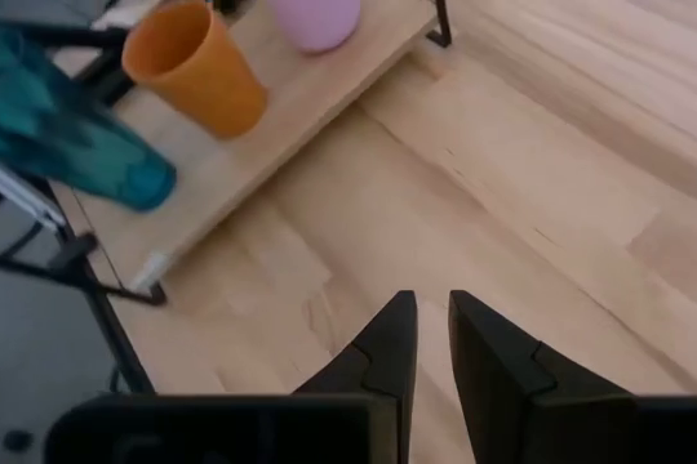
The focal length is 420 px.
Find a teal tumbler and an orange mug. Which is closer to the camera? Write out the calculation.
Teal tumbler: at (58, 139), depth: about 31.1 cm
Orange mug: at (167, 38), depth: about 37.7 cm
Comparison: 31.1 < 37.7
Answer: teal tumbler
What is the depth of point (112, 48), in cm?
51.5
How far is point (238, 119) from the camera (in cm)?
39.6
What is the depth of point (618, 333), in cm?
30.7
